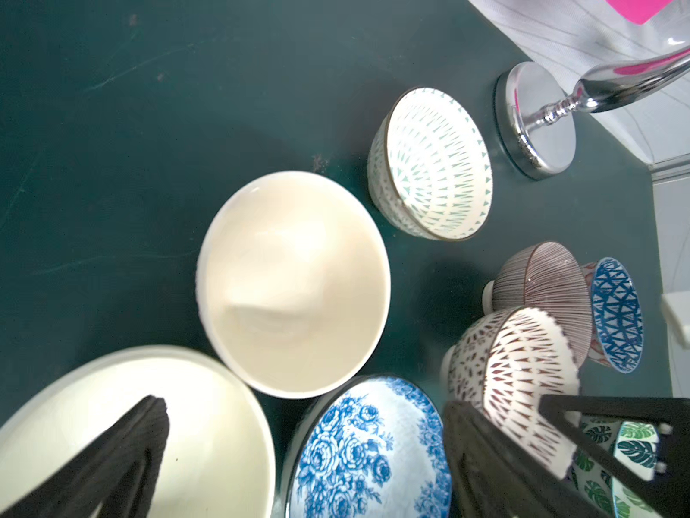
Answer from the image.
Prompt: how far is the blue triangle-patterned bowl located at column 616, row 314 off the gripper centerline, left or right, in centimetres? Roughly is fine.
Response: Right 36cm

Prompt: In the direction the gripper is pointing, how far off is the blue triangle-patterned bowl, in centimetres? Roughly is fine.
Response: About 20cm

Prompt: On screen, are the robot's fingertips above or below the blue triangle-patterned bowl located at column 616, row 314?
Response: Below

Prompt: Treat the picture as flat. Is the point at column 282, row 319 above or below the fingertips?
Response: Above

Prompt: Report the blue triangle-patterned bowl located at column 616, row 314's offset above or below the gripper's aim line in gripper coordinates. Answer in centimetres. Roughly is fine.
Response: Down 12cm

